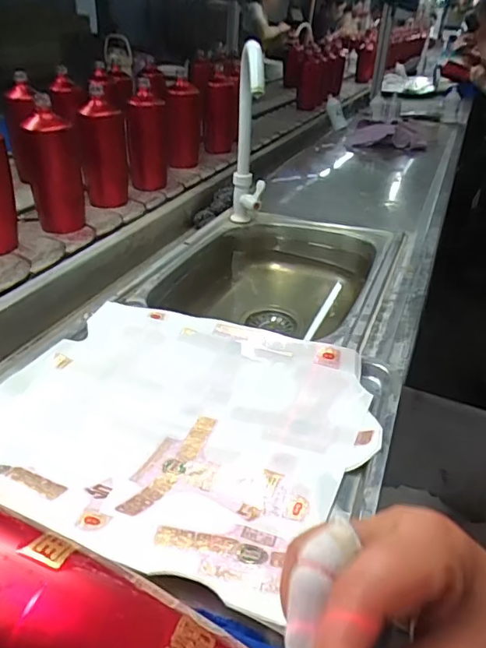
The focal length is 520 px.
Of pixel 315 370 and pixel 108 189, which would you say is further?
pixel 108 189

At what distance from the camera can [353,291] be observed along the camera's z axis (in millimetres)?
898

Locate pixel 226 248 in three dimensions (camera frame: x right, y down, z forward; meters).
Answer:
(-0.033, -0.149, 1.010)

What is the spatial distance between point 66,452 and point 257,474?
6.65 inches

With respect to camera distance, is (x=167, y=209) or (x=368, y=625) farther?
(x=167, y=209)

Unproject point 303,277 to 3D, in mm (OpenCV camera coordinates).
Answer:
(111, -85, 947)

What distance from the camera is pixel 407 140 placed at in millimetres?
1607

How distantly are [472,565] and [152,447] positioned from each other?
0.320 m

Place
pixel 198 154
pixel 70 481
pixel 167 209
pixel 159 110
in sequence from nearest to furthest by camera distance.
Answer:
pixel 70 481 → pixel 167 209 → pixel 159 110 → pixel 198 154

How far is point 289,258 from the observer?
1.049 m

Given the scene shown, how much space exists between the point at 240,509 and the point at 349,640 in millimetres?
236

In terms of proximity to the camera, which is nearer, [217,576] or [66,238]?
[217,576]

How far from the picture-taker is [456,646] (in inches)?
7.50

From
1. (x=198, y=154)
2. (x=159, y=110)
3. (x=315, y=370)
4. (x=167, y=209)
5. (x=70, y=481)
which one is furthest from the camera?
(x=198, y=154)

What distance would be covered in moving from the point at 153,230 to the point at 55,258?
215 mm

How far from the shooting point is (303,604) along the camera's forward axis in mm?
194

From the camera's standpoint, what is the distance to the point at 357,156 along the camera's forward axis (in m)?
1.609

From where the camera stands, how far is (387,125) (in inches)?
63.95

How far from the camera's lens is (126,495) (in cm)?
40.8

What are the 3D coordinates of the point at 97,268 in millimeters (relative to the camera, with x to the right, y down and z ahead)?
(-242, -93, 859)

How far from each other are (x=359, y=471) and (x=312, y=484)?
0.136ft

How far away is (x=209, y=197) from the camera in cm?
106.5

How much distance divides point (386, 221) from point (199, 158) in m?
0.500
